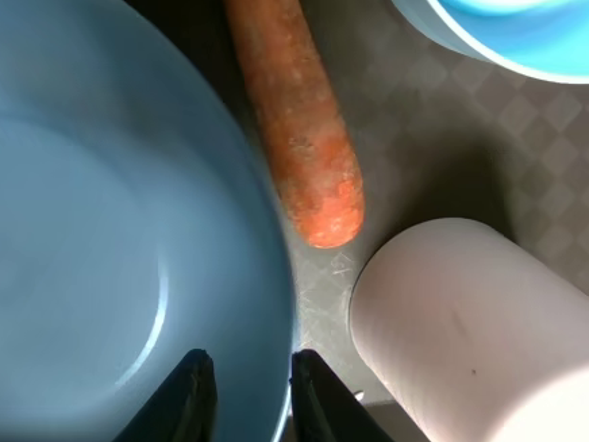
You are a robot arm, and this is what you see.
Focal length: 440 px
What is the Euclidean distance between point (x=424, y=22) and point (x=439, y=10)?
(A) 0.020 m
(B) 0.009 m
(A) 0.020 m

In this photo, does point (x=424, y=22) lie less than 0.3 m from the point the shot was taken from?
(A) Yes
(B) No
(A) Yes

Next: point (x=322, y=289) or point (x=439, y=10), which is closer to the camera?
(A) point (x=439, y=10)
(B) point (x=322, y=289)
(A) point (x=439, y=10)

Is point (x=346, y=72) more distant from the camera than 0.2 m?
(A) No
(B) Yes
(A) No

